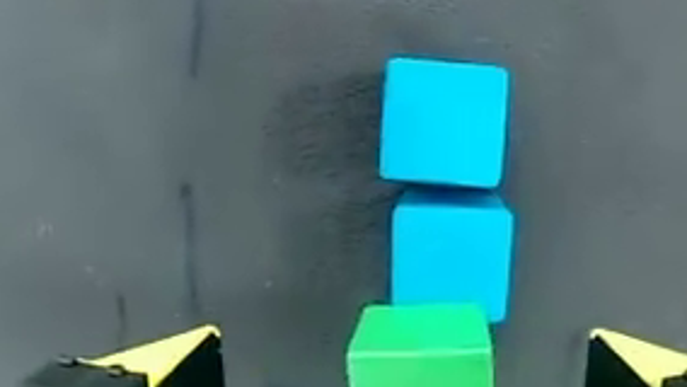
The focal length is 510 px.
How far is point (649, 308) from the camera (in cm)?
15.3
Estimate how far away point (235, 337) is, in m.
0.163
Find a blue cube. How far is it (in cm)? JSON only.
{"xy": [446, 110], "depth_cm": 12.4}
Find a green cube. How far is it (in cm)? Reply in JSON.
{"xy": [419, 359], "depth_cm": 10.1}
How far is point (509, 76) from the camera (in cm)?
15.2
